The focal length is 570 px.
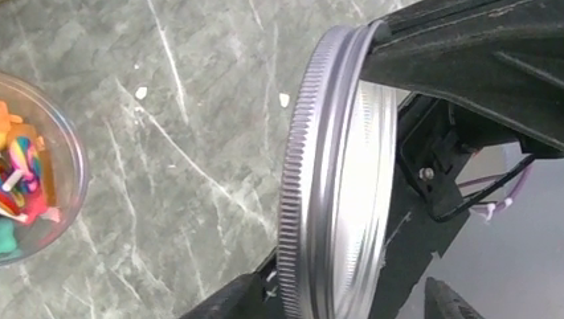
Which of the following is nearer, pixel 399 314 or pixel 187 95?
pixel 187 95

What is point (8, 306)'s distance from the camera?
0.301 m

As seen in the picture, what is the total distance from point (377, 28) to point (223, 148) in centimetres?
24.5

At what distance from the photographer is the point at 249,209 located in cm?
39.6

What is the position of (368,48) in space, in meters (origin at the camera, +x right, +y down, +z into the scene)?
(0.023, -0.029, 0.153)

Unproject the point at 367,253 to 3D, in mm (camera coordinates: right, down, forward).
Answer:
(25, 28, 166)

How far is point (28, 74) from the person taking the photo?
0.325 meters

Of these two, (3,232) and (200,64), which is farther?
(200,64)

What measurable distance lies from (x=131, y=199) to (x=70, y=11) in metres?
0.108

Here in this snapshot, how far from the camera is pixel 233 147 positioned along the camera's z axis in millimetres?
395

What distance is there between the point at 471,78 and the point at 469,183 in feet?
1.305

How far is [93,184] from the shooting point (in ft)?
1.104

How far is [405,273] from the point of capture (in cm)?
47.2

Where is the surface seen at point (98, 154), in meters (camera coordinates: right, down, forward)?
(-0.101, -0.002, 0.341)

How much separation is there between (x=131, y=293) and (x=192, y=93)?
13.0cm

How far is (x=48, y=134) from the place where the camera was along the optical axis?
305 millimetres

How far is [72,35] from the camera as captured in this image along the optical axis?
1.121 ft

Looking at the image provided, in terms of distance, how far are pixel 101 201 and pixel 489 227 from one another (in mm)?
387

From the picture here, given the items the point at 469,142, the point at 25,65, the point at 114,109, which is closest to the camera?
the point at 25,65

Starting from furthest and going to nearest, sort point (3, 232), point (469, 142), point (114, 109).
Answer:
point (469, 142) > point (114, 109) > point (3, 232)

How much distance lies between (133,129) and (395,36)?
0.232 metres

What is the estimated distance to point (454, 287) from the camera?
518mm

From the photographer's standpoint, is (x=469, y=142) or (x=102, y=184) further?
(x=469, y=142)
